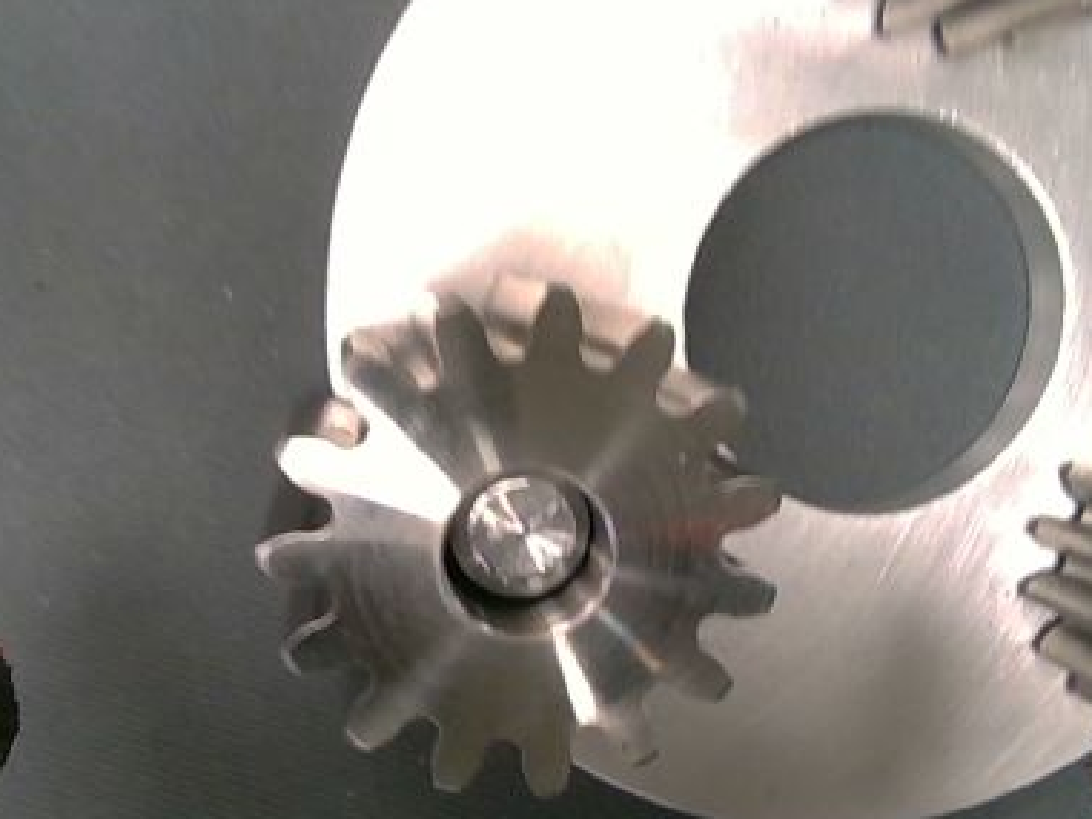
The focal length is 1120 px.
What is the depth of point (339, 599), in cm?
10.5
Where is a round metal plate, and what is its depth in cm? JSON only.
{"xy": [626, 30], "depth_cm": 13.1}
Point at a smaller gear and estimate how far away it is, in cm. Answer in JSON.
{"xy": [517, 565], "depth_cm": 10.8}
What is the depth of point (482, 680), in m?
0.106
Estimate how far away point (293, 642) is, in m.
0.107
